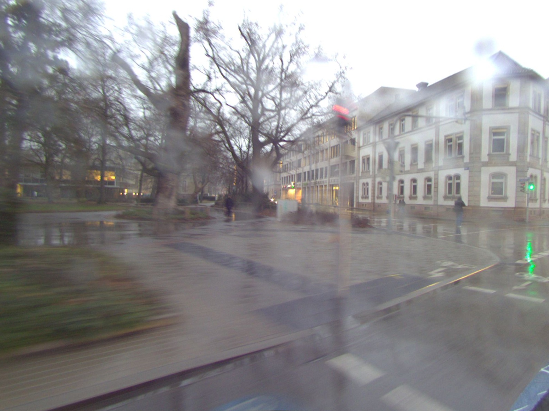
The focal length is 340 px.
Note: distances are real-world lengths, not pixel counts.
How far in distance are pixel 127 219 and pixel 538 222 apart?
95.7 ft

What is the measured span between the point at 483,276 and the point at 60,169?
71814 mm

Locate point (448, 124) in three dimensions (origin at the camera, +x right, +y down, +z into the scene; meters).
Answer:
(17.17, -7.68, 33.24)

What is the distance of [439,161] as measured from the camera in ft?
113

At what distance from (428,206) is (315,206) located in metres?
21.2

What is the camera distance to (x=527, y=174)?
93.0ft

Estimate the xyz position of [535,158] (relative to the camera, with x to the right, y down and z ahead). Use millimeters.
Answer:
(22810, -4007, 29449)

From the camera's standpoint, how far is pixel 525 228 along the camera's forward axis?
28.4m

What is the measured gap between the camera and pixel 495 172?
29.3 metres

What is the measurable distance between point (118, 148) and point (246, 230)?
9912 millimetres

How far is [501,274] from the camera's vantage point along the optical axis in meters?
29.0

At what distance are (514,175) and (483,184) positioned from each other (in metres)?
2.44

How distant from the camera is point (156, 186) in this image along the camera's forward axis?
23104 millimetres

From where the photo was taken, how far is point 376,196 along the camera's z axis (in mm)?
47481

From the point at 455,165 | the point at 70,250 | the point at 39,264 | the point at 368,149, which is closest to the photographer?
the point at 39,264

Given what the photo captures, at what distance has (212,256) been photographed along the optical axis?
833 cm

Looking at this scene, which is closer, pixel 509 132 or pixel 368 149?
pixel 509 132

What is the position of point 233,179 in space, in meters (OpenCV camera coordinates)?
(-7.68, -4.62, 64.09)

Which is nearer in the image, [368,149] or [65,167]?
[368,149]

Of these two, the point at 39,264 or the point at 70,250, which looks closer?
the point at 39,264

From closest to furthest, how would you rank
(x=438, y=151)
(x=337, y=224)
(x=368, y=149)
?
(x=337, y=224), (x=438, y=151), (x=368, y=149)

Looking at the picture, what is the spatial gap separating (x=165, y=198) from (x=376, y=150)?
3335 cm

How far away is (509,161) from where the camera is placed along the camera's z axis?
2887 cm
